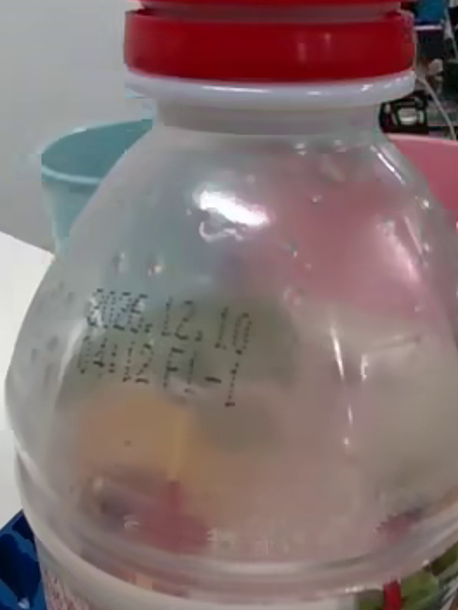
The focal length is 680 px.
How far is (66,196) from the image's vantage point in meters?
0.417

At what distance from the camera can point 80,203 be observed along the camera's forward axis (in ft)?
1.355

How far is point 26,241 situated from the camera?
175.1cm

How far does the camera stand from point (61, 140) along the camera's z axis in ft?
1.603

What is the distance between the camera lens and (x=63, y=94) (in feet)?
5.557

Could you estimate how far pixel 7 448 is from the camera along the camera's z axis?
53.5cm

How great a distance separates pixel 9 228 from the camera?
1701 mm

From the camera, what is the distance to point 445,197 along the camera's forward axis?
43.3cm
